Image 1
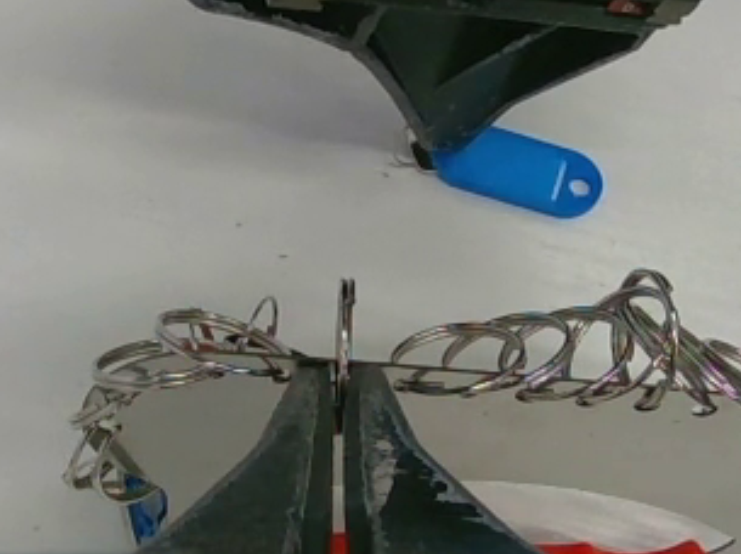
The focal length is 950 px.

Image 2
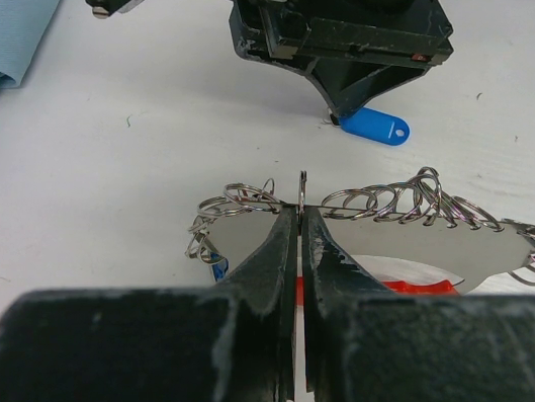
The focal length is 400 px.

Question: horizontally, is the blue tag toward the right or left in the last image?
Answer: right

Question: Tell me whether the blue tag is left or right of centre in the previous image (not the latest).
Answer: right

